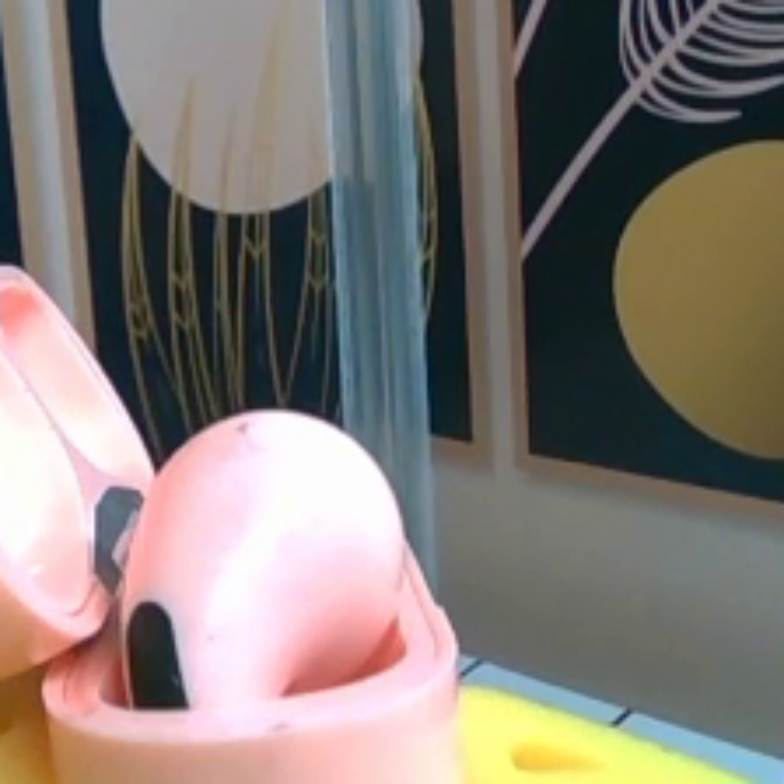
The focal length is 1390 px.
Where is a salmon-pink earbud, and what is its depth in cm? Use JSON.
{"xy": [264, 561], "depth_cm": 7.1}
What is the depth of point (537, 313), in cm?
86.7
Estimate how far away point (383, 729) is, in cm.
6.3
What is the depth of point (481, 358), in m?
0.903
